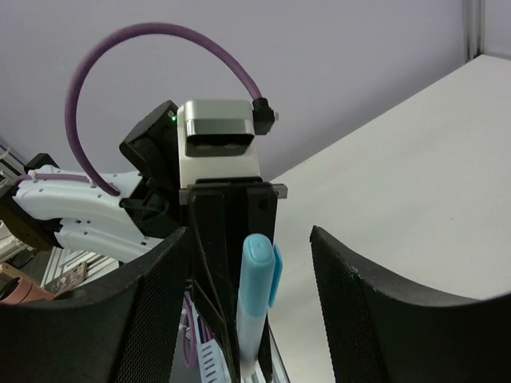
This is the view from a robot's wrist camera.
will need to grip the light blue pen cap at x=258, y=258, how wide is it
I need it in millimeters.
That'd be about 17 mm.
camera to the light blue pen cap at x=258, y=258 distance pls
I need it in millimeters.
Somewhere near 145 mm.
